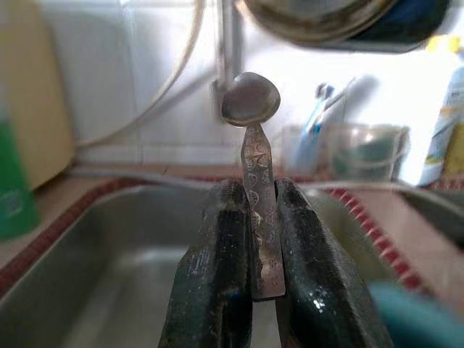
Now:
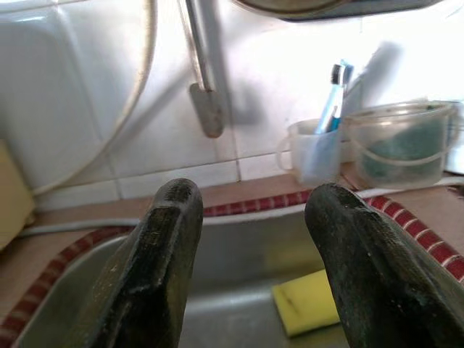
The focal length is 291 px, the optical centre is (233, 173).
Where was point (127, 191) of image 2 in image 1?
[148, 157]
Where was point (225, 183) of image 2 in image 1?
[226, 164]
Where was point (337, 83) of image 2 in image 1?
[321, 97]
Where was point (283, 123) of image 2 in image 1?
[280, 123]
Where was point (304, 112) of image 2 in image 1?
[297, 117]
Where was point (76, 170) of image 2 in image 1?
[112, 132]
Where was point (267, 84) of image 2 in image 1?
hidden
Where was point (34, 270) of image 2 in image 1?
[74, 196]
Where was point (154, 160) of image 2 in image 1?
[173, 135]
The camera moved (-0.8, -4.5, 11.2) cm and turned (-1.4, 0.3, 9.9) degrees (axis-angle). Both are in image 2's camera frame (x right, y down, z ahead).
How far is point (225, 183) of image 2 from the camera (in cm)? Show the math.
Match in image 1: (226, 164)
Lens distortion: small
With the camera's turn undone = (226, 164) rotated by (1.4, -0.3, -9.9) degrees = (222, 158)
Disparity in y = 158 - 183 = -25 px
Pixels from centre = 158 - 173 = -15 px
Depth = (focal length * move down - pixels from centre * move ahead) / disparity = (291 * (-4.5) - (-15) * 11.2) / (-25) = (-1309.5 - (-168)) / (-25) = -1141.5 / (-25) = 45.7 cm
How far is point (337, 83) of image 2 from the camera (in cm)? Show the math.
Match in image 1: (321, 97)
Lens distortion: small
With the camera's turn undone = (321, 97) rotated by (1.4, -0.3, -9.9) degrees = (305, 76)
Disparity in x = 305 - 337 = -32 px
Pixels from centre = 305 - 233 = 72 px
Depth = (focal length * move right - pixels from centre * move ahead) / disparity = (291 * (-0.8) - 72 * 11.2) / (-32) = (-232.8 - 806.4) / (-32) = -1039.2 / (-32) = 32.5 cm
